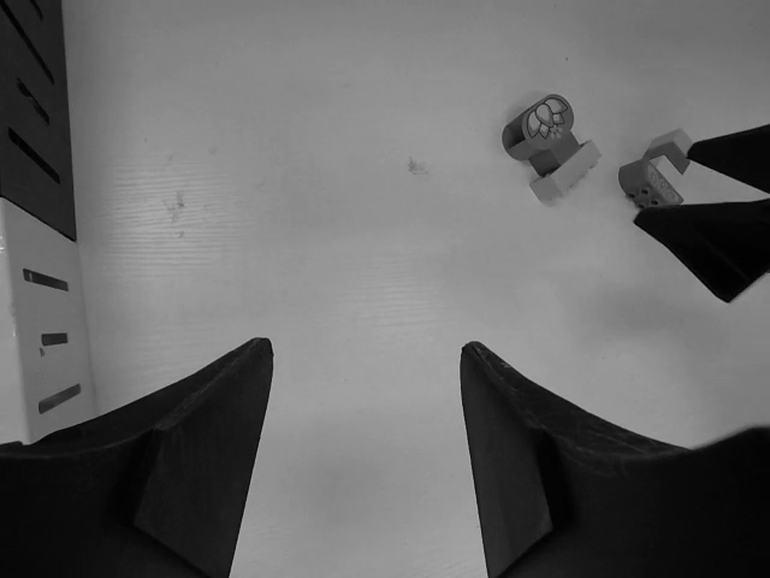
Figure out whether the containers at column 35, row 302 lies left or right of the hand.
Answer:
left
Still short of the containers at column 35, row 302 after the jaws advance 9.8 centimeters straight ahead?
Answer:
no
